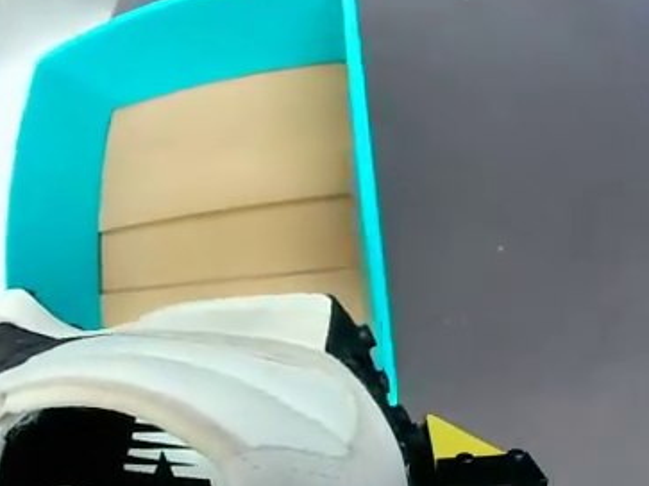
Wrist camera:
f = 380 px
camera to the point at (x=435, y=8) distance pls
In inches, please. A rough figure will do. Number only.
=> 14
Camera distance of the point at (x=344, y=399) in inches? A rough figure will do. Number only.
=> 3
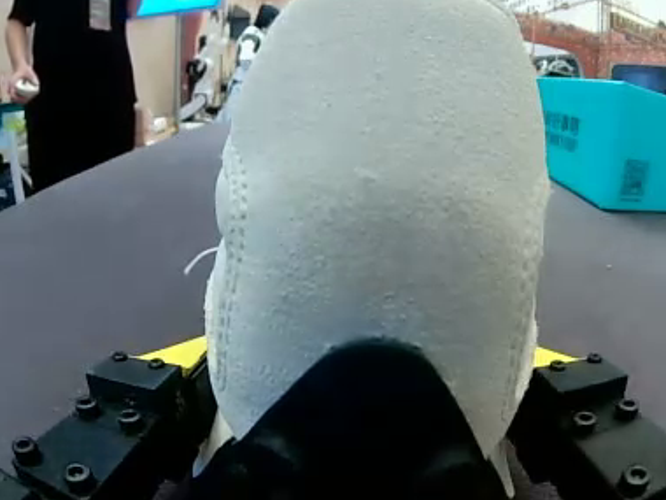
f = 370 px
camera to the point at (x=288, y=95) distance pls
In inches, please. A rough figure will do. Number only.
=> 2
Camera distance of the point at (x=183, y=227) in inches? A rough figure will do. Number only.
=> 11
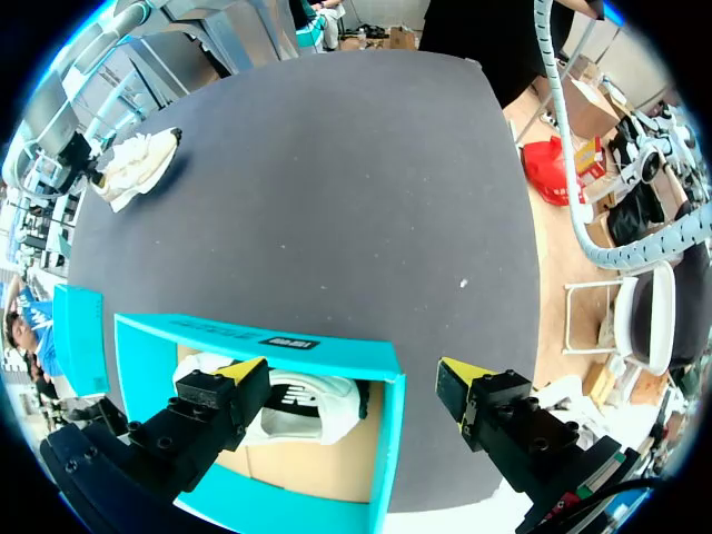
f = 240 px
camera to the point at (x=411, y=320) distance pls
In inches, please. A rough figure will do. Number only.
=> 12
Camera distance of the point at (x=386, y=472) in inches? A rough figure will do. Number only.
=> 6
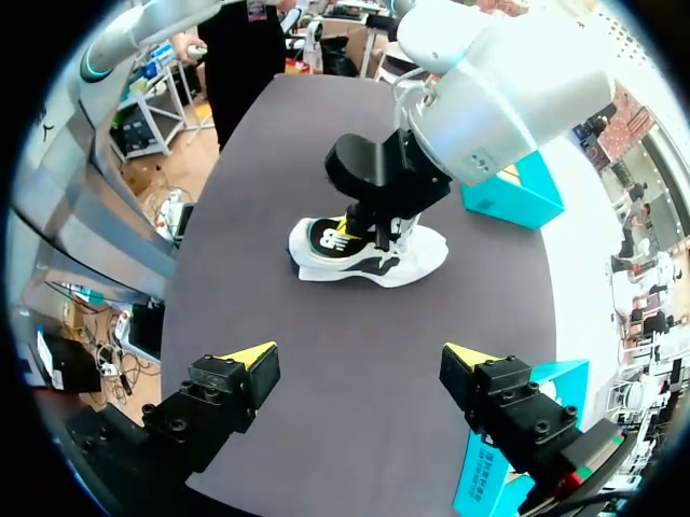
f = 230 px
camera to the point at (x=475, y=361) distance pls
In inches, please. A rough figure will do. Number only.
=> 3
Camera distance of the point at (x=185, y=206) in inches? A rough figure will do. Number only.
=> 31
